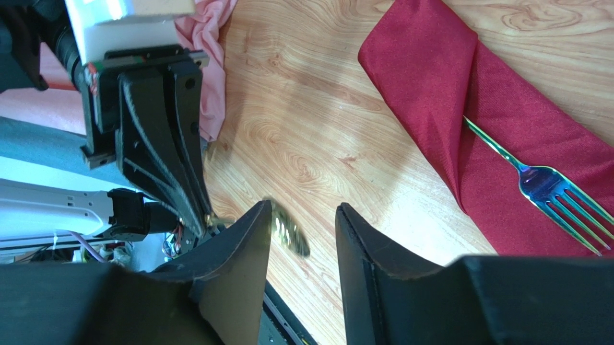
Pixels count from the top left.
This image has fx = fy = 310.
Out of the point at [239, 100] and the case located at [446, 79], closest to the camera is the case located at [446, 79].
From the viewpoint of this photo, the bench located at [303, 122] is 383mm away.
In this image, the depth of the point at [466, 205] is roughly 227mm.
Straight-line distance, the point at [239, 100] to the case located at [446, 79]: 340mm.
Between the point at [253, 53] and the point at [141, 248], the greater distance from the camera belongs to the point at [141, 248].
Relative to the camera, the point at [132, 52] sits at a depth of 185mm.
In camera coordinates, the point at [471, 147] has a depth of 228mm.
From the viewpoint of this photo, the point at [287, 235] is 169mm away.
